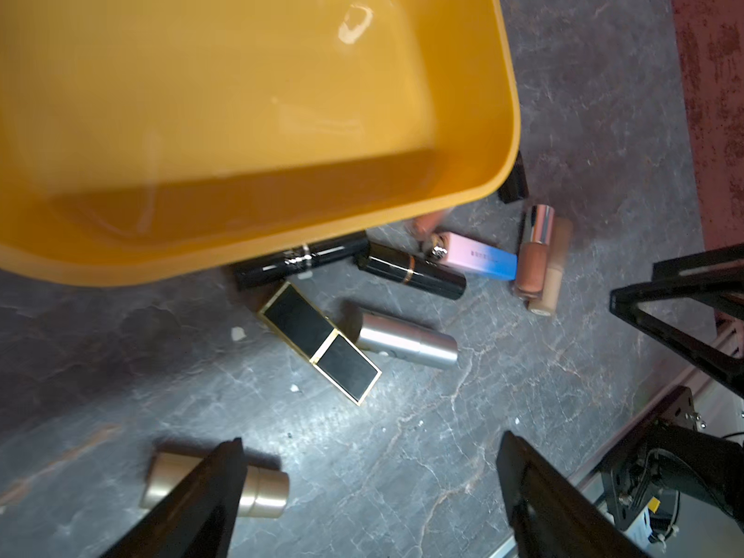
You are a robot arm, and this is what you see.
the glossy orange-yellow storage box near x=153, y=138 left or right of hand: left
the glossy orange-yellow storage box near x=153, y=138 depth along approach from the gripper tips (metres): 0.101
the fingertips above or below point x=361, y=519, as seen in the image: above
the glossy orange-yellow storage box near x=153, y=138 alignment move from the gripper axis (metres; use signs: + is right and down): (-0.105, -0.076)
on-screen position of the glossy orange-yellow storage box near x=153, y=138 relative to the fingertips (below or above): above
